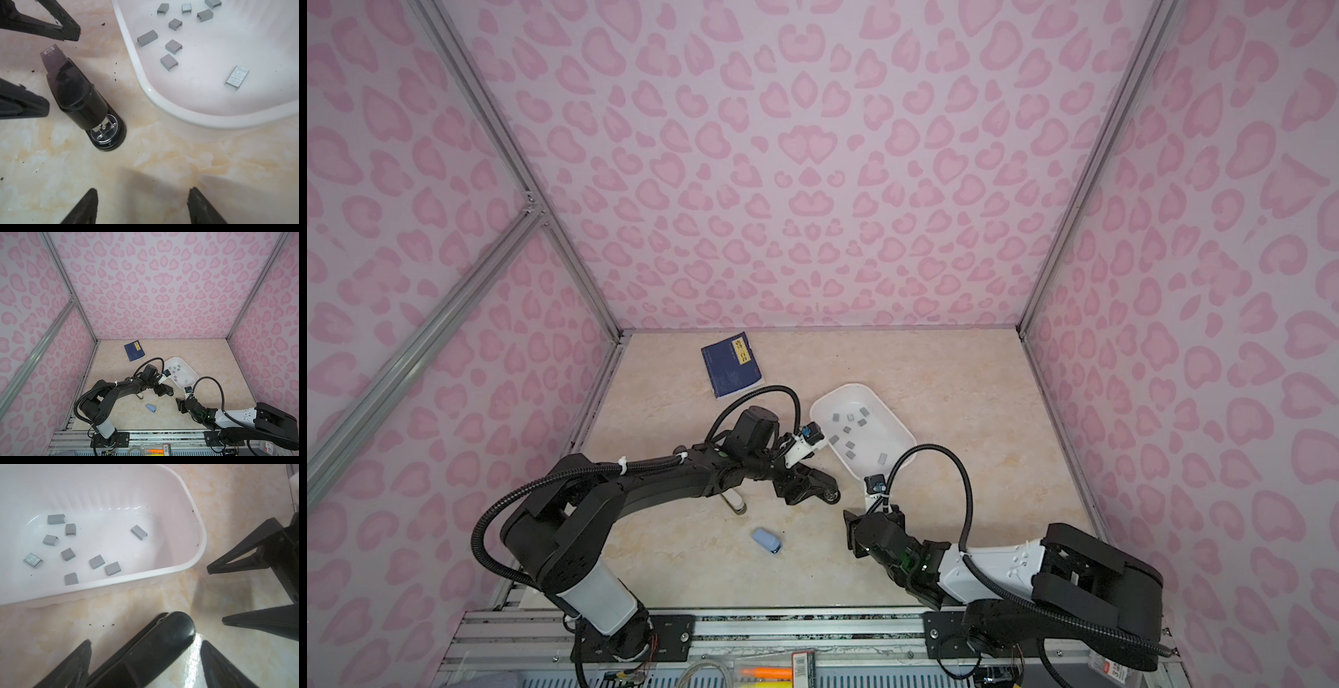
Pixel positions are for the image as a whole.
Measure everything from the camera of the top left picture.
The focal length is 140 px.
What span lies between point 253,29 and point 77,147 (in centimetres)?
23.8

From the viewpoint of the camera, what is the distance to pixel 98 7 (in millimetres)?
270

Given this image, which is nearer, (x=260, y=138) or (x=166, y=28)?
(x=260, y=138)

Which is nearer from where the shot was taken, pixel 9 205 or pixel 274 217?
pixel 274 217

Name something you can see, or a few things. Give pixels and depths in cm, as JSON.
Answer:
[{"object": "white tray", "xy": [225, 124], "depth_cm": 6.9}, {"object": "black stapler", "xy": [77, 97], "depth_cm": 9.3}, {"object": "tabletop", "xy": [159, 163], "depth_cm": 12.8}, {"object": "staples", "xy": [170, 61], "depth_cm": 17.1}]

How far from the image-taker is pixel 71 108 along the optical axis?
9.0cm

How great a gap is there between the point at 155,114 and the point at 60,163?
0.11 metres

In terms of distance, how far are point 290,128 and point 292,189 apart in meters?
0.05

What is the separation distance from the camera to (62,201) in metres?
0.12

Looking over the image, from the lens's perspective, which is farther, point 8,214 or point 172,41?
point 172,41

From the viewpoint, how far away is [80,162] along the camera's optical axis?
0.14 m

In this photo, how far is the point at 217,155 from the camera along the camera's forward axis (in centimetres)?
12.5

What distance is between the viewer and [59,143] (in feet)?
0.49

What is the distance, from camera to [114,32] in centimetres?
22.6

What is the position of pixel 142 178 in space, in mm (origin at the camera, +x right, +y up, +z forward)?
(-6, -55, 124)

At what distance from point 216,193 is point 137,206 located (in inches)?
2.48

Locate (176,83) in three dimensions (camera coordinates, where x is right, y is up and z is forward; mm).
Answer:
(30, 29, 161)

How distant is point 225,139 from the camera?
0.425 feet
